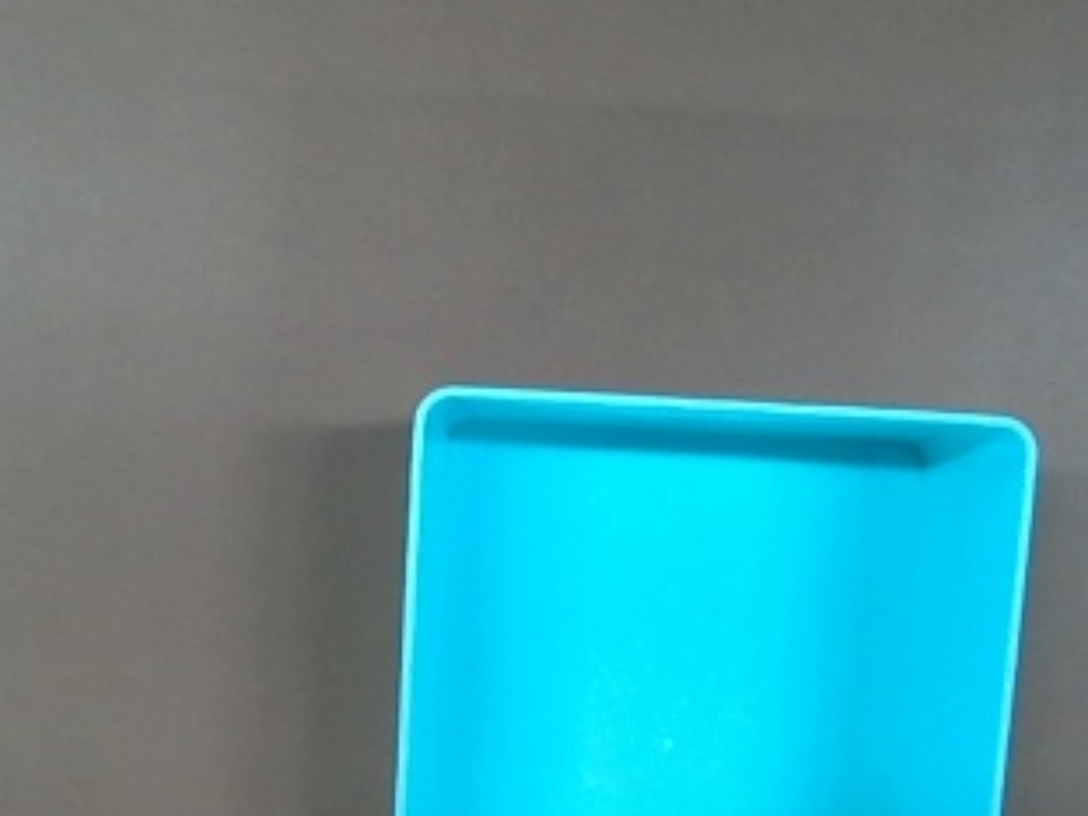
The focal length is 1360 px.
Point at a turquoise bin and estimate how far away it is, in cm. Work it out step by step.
Pixel: (708, 628)
Endpoints: (399, 774), (997, 806)
Apparent span = sqrt((997 - 399)^2 + (806 - 774)^2) = 599 px
Real span ≈ 26.1 cm
Depth = focal length * real span / apparent span = 1360 * 26.1 / 599 = 59.3 cm
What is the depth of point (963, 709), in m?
0.581
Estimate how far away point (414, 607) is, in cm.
56.2
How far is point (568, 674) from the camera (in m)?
0.635
